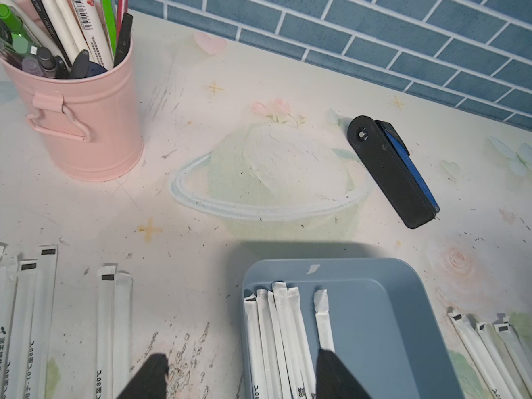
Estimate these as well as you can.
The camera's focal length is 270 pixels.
1. how far do I still have to push forward to be even with the pink cup @ <84, 114>
Give it in centimeters.
Estimated 15.1 cm.
2. What move in the plane perpendicular to the gripper's axis makes the tool tip face the pink cup @ <84, 114> head-on (centimeters)?
Approximately 12.0 cm left and 4.9 cm up.
